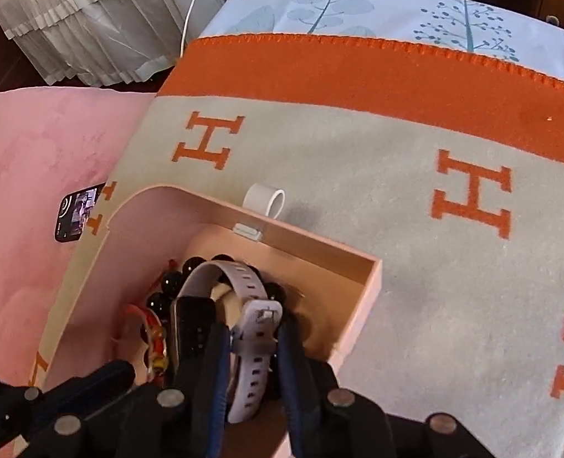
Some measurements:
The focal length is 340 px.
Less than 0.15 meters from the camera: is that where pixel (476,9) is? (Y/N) N
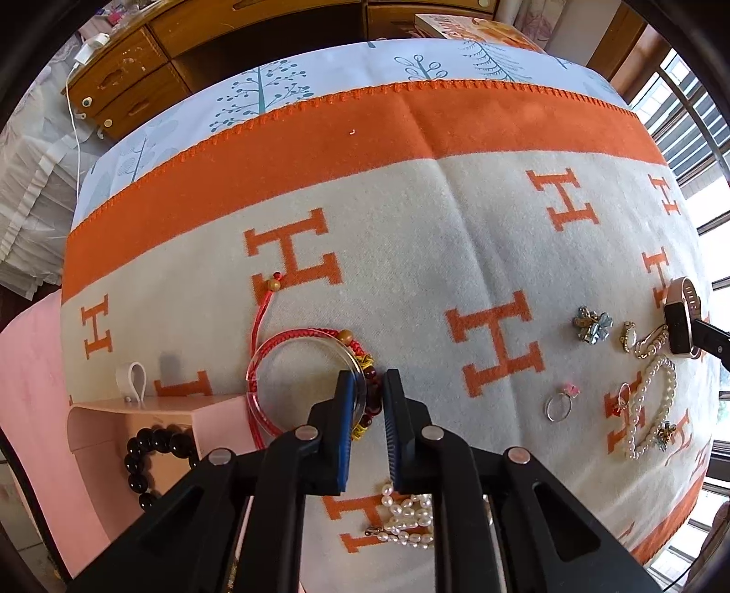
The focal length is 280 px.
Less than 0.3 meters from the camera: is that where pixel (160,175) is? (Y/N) Y
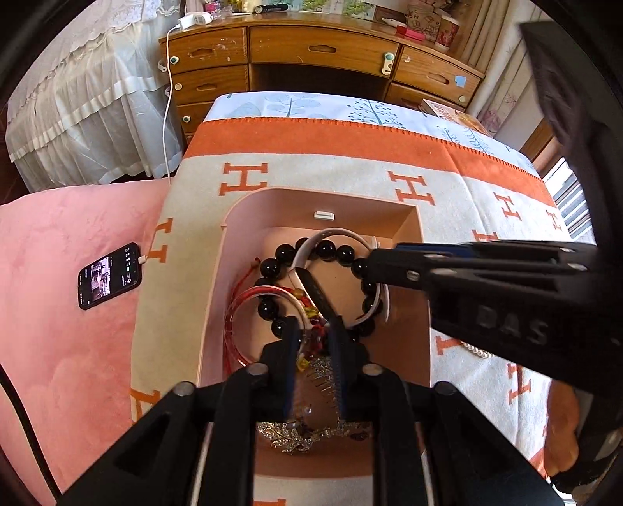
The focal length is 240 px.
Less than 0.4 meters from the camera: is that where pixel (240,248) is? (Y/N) Y
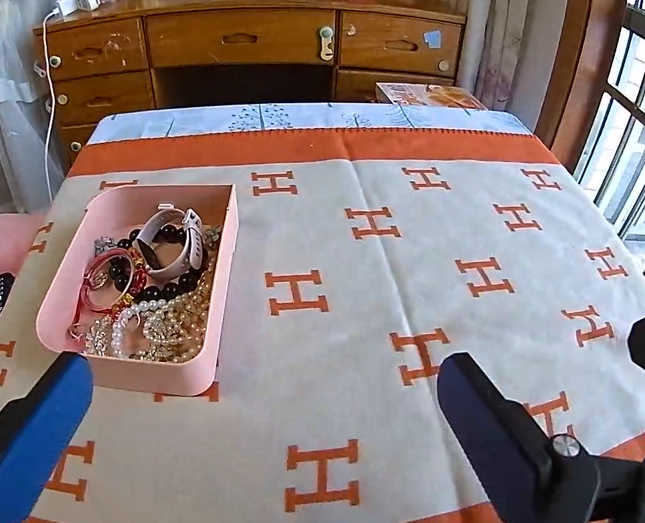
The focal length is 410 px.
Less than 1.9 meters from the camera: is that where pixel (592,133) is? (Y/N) Y
